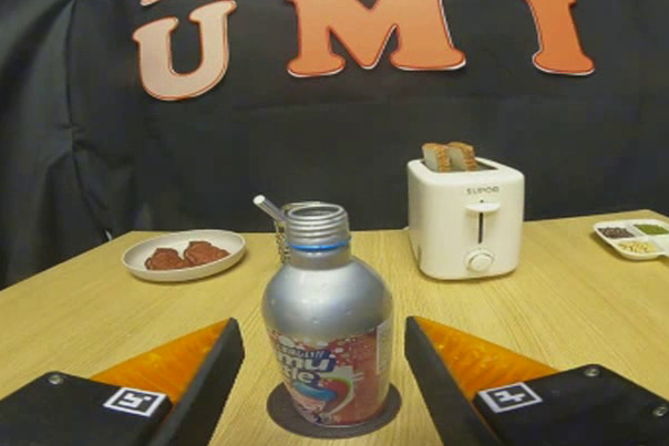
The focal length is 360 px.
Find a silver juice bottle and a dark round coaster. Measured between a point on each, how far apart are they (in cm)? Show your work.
Silver juice bottle: at (327, 315), depth ≈ 17.4 cm
Dark round coaster: at (336, 431), depth ≈ 20.9 cm
Offset across the image ≈ 12.4 cm
Depth offset = 20.9 - 17.4 = 3.5 cm
Distance = √(offset across the image² + depth offset²) = √(12.4² + 3.5²) = 12.9 cm
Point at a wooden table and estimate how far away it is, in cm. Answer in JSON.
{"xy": [590, 317], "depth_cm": 27.3}
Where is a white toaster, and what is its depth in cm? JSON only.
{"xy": [464, 218], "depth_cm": 41.1}
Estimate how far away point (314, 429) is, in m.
0.214
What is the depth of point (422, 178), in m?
0.455
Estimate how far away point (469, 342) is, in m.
0.115
